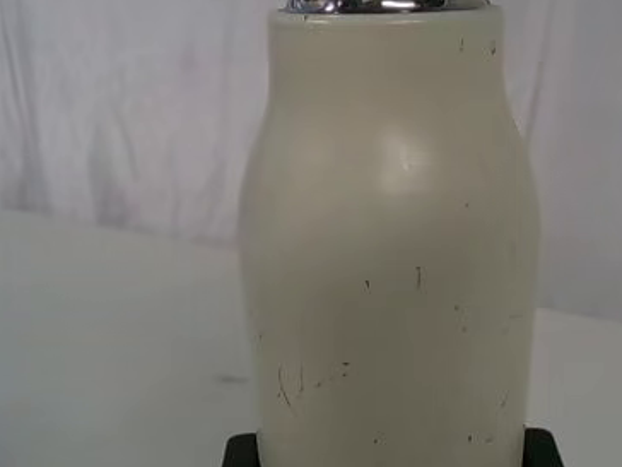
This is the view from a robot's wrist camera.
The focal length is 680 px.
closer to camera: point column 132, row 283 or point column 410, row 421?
Point column 410, row 421
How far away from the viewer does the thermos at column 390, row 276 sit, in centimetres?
12.5 cm
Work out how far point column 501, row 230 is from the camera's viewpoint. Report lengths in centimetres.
12.7 cm
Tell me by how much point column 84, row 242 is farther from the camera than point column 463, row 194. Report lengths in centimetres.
50.1 cm
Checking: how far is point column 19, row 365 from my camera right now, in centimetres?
43.5 cm
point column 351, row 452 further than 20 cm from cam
No
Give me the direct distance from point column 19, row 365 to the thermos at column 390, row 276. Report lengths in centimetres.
37.5 cm
